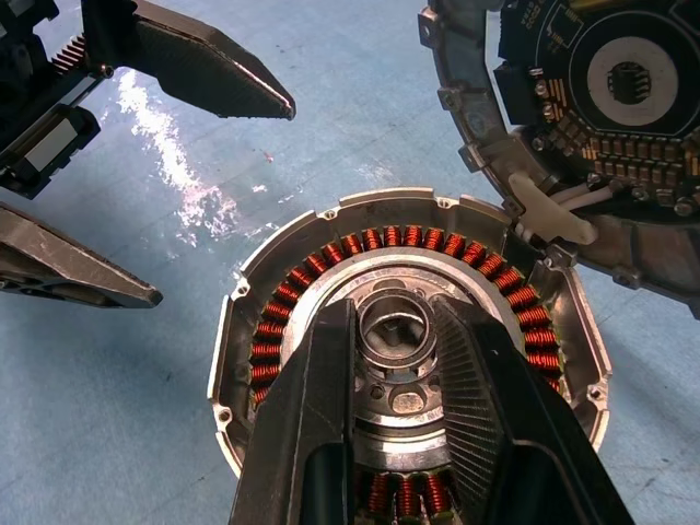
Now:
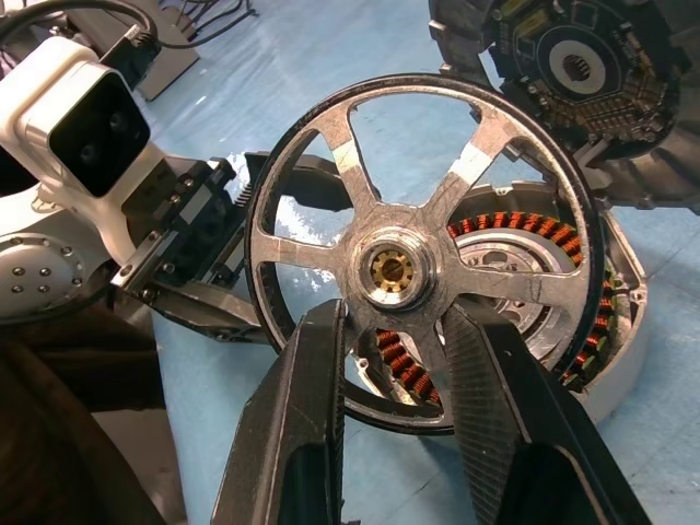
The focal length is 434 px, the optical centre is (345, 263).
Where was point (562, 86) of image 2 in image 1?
[590, 101]
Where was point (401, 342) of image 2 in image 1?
hidden
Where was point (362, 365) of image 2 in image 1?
[224, 414]
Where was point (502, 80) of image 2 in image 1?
[500, 62]
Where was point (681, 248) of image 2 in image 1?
[610, 312]
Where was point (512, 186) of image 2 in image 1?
[459, 200]
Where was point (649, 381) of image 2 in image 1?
hidden
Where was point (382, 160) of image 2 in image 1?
hidden
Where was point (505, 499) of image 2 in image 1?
on the gripper
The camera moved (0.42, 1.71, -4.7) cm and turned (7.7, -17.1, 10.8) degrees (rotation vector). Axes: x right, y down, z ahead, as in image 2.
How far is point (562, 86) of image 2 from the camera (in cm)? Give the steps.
Same point in image 1: (590, 101)
Lens distortion: small
With the camera's turn undone = (590, 101) rotated by (-7.7, 17.1, -10.8) degrees = (740, 71)
Parallax in x = 740 − 562 = 178 px
Pixels from centre = 740 − 345 = 395 px
Depth = (focal length × move right − pixels from centre × move ahead) / parallax = (434 × 0.42 − 395 × (-4.7)) / 178 = (182.28 − (-1856.5)) / 178 = 2038.78 / 178 = 11.5 cm
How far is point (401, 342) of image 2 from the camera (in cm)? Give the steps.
Same point in image 1: hidden, so can't triangulate
Estimated depth ≈ 15.1 cm
